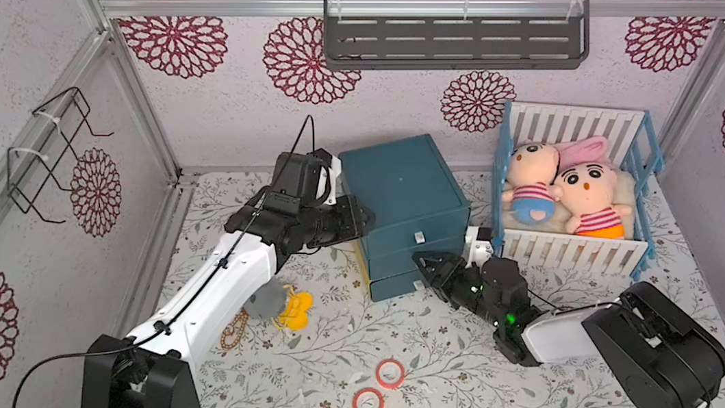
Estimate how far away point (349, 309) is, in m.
1.00
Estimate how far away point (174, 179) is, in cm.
126.4
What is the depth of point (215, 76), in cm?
108.7
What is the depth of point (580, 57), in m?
0.94
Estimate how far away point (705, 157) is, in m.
1.10
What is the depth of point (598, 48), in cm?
105.3
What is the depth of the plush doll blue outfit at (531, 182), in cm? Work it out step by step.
Edges: (527, 223), (535, 142)
Real span ≈ 17.3 cm
Span in pixels = √((535 − 527)² + (223 − 142)²) = 81 px
Focal length ≈ 510 px
Distance = focal length × real span / span in pixels = 510 × 17.3 / 81 = 108.9 cm
